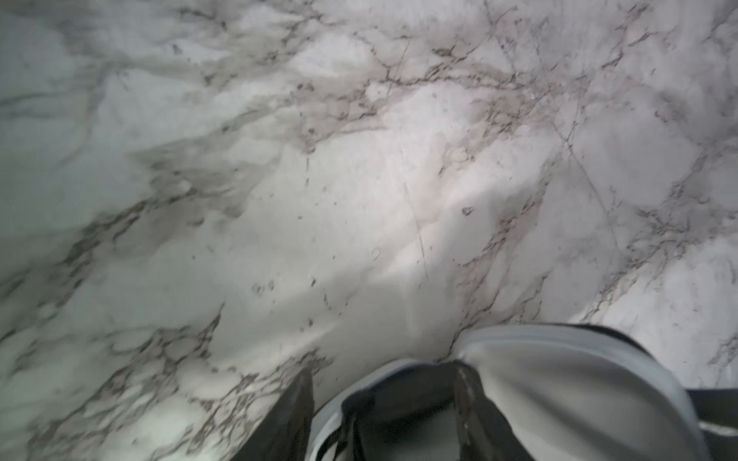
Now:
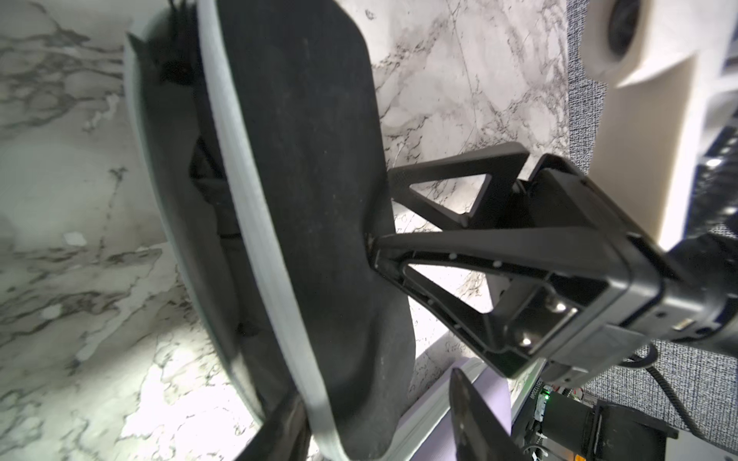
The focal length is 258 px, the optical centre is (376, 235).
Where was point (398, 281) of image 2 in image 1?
moved
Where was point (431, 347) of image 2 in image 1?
out of view
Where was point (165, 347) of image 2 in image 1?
out of view
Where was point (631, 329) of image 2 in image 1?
out of view
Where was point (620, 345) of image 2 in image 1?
moved
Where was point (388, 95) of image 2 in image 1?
[501, 281]
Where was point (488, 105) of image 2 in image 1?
[641, 214]
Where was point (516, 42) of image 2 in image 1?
[678, 105]
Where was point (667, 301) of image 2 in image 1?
out of view
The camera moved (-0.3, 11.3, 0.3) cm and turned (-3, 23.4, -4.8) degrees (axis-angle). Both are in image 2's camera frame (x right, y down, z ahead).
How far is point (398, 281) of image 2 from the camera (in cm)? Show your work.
In image 1: it moved, so can't triangulate
Depth by eye ≈ 10.7 cm
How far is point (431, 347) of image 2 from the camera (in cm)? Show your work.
In image 1: out of view, so can't triangulate
Depth by eye ≈ 22.9 cm
